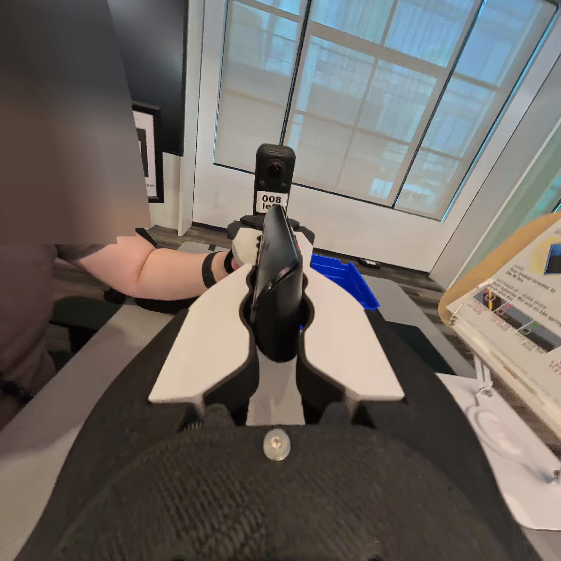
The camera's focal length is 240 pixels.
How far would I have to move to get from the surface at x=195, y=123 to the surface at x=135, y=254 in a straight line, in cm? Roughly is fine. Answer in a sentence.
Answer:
The surface at x=195, y=123 and the surface at x=135, y=254 are 259 cm apart.
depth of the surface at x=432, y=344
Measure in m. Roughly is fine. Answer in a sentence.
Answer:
The camera is separated from the surface at x=432, y=344 by 0.58 m.
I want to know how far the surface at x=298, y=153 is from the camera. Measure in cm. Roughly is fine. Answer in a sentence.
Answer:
The range from the camera to the surface at x=298, y=153 is 270 cm.
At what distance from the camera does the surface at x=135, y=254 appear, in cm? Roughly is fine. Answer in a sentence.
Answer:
The surface at x=135, y=254 appears at a camera distance of 41 cm.
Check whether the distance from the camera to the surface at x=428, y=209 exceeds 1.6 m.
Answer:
yes
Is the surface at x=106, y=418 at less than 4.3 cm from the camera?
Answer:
no
